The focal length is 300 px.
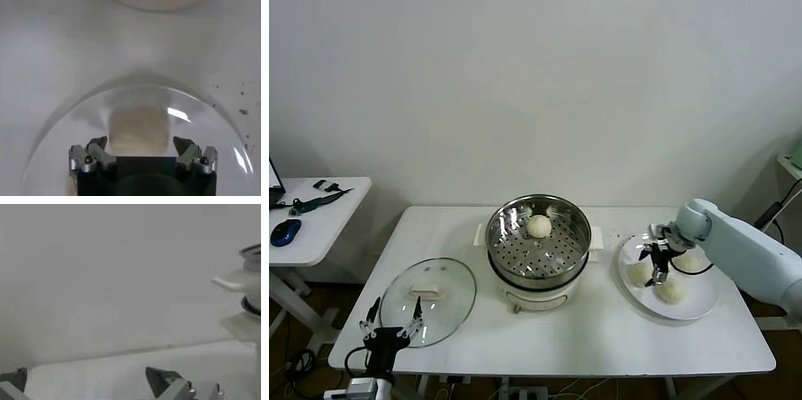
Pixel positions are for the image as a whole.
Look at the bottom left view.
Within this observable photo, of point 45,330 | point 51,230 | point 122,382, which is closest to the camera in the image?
point 122,382

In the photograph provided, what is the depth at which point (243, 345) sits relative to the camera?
2.253 feet

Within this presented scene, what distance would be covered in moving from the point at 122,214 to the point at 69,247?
0.143m

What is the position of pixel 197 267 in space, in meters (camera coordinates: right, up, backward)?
(0.143, 0.078, -0.706)

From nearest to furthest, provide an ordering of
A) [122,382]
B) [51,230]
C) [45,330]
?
1. [122,382]
2. [51,230]
3. [45,330]

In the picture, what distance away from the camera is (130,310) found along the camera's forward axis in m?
0.719

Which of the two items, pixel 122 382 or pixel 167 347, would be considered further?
pixel 167 347

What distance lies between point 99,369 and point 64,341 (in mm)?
133

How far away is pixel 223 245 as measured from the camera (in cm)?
69.9

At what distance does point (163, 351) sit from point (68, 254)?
31.4 cm

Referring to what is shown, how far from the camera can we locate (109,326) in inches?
28.55

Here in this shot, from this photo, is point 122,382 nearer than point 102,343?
Yes

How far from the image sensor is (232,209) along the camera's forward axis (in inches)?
26.96

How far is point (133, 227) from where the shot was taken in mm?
683

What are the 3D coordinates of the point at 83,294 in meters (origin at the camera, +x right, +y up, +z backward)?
(-0.115, 0.019, -0.707)

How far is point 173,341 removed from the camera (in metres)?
0.737

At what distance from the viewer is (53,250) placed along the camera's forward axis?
68.4 cm

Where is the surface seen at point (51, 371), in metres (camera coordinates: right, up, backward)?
(-0.181, -0.160, -0.668)

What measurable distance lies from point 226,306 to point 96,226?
0.345 meters

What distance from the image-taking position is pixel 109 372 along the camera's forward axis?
0.628 meters

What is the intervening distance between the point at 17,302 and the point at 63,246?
0.182 metres

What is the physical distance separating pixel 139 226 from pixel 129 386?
34.9 centimetres

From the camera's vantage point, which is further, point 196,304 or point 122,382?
point 196,304
